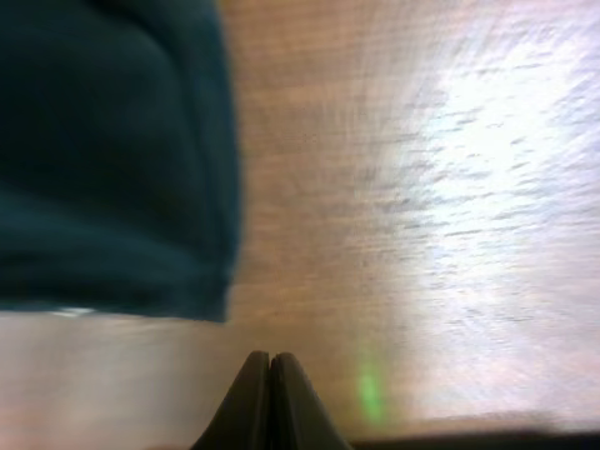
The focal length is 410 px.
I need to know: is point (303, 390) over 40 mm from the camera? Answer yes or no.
Yes

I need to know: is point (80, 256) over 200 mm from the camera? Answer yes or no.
No

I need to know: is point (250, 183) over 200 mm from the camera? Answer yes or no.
No

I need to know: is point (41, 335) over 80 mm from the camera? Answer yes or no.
Yes

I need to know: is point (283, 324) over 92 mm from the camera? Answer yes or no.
Yes

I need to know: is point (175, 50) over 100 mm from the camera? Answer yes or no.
No

